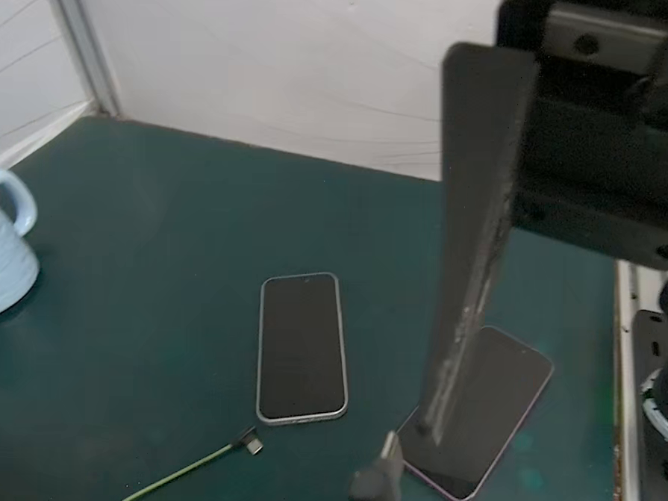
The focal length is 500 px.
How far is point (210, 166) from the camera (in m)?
0.623
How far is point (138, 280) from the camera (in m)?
0.490
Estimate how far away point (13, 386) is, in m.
0.409
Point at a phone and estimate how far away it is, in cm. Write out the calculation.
Position in the image: (298, 342)
Edges: (258, 352), (344, 345)
Apparent span = sqrt((344 - 258)**2 + (352 - 345)**2) = 86 px
Physical span ~ 7.4 cm
Distance = focal length * physical span / apparent span = 500 * 7.4 / 86 = 43.0 cm
